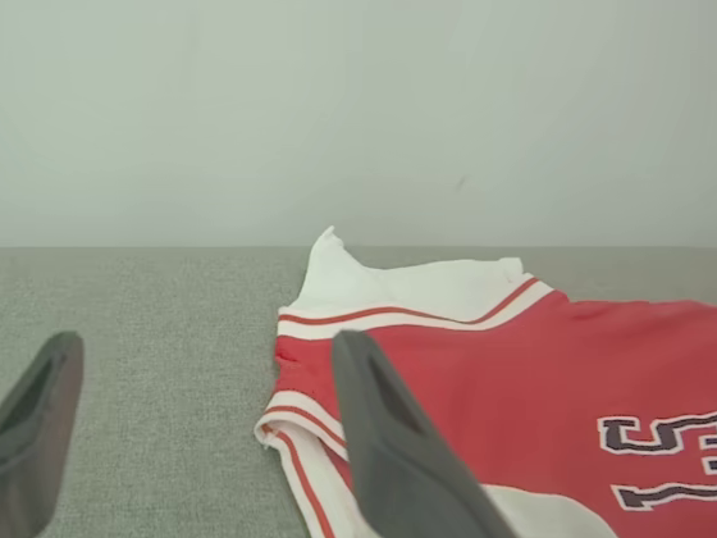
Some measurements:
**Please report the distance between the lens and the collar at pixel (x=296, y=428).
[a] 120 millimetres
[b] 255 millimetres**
b

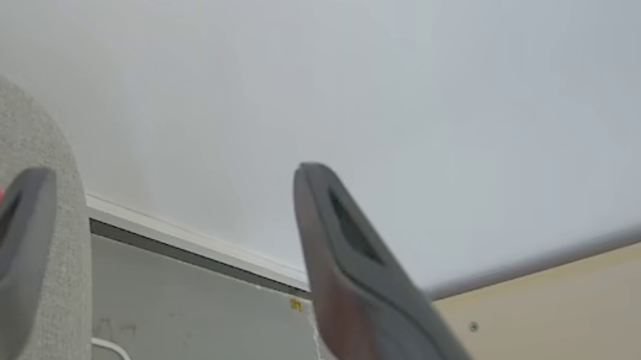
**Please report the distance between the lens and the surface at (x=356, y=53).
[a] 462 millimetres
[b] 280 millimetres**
a

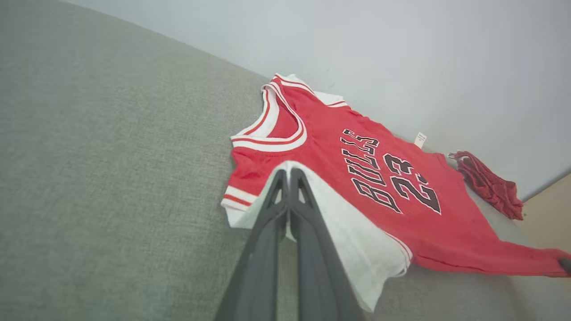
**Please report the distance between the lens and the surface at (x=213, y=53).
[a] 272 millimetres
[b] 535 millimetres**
b

